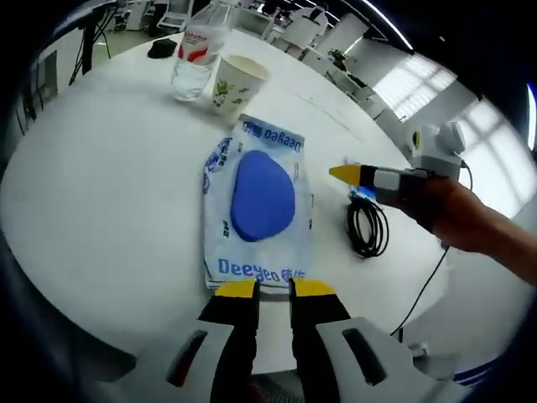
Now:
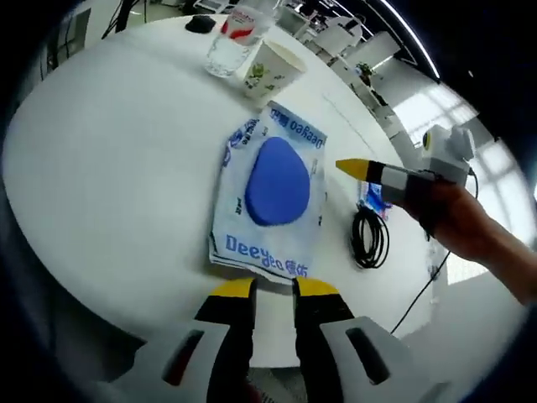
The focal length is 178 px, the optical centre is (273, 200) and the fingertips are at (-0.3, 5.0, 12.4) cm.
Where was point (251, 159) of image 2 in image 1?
[230, 180]
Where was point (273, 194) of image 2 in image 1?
[257, 209]
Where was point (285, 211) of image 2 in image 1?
[273, 223]
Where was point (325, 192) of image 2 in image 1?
[311, 194]
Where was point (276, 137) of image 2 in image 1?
[252, 150]
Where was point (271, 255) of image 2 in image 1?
[265, 269]
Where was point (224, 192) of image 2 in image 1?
[209, 219]
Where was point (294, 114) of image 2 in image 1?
[266, 123]
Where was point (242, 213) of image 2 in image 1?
[230, 235]
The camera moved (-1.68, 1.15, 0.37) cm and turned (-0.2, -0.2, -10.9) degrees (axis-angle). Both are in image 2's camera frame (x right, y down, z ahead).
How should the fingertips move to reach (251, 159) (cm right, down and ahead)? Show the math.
In image 1: (230, 180)
Lens distortion: small
With the camera's turn undone = (230, 180) rotated by (0.2, 0.2, 10.9) degrees = (235, 172)
Shift in x = 235 - 251 = -16 px
Pixels from centre = 235 - 273 = -38 px
Depth = (focal length * move right - pixels from centre * move ahead) / shift = (178 * (-1.68) - (-38) * 0.37) / (-16) = (-299.04 - (-14.06)) / (-16) = -284.98 / (-16) = 17.8 cm
Right of the camera = (x - centre x) * depth / focal length = (251 - 273) * 17.8 / 178 = -2.2 cm
Down from the camera = (y - centre y) * depth / focal length = (159 - 200) * 17.8 / 178 = -4.1 cm
From the fingertips = (right, down, depth) - fingertips = (-2.2, -4.1, 17.8) - (-0.3, 5.0, 12.4) = (-1.9, -9.1, 5.4) cm
Between the fingers? no
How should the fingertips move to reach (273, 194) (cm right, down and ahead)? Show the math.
In image 1: (257, 209)
Lens distortion: small
With the camera's turn undone = (257, 209) rotated by (0.2, 0.2, 10.9) degrees = (256, 205)
Shift in x = 256 - 273 = -17 px
Pixels from centre = 256 - 273 = -17 px
Depth = (focal length * move right - pixels from centre * move ahead) / shift = (178 * (-1.68) - (-17) * 0.37) / (-17) = (-299.04 - (-6.29)) / (-17) = -292.75 / (-17) = 17.2 cm
Right of the camera = (x - centre x) * depth / focal length = (273 - 273) * 17.2 / 178 = 0.0 cm
Down from the camera = (y - centre y) * depth / focal length = (194 - 200) * 17.2 / 178 = -0.6 cm
From the fingertips = (right, down, depth) - fingertips = (0.0, -0.6, 17.2) - (-0.3, 5.0, 12.4) = (0.3, -5.6, 4.8) cm
Between the fingers? no
